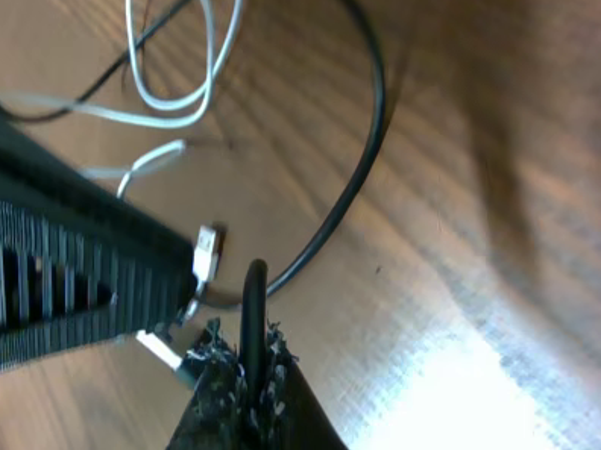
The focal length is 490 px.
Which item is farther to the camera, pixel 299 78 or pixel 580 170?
pixel 299 78

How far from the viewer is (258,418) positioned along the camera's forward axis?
0.235ft

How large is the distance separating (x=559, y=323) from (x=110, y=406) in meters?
0.267

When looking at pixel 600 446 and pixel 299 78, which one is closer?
pixel 600 446

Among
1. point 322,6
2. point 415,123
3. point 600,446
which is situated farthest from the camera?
point 322,6

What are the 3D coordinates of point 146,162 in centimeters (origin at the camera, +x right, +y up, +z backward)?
(-9.6, 3.8, -29.5)

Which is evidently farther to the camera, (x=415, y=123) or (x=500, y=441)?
(x=415, y=123)

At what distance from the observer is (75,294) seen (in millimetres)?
101

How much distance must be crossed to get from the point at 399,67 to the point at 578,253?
9.0 cm

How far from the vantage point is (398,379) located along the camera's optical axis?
7.49 inches

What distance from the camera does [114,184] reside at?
316 millimetres

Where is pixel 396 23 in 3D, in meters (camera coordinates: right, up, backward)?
(0.037, 0.079, -0.195)

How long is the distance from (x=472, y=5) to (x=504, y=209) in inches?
2.86

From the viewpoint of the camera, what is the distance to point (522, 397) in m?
0.165

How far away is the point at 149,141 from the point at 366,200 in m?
0.156

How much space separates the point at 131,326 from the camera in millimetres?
104

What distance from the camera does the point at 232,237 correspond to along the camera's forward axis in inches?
9.71

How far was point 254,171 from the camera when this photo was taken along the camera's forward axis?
239mm

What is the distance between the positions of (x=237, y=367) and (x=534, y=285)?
0.113 m

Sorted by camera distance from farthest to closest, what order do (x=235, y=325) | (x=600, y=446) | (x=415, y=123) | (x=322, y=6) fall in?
(x=235, y=325), (x=322, y=6), (x=415, y=123), (x=600, y=446)

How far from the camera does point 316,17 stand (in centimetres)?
21.9

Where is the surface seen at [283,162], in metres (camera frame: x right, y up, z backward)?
(-0.009, 0.029, -0.228)
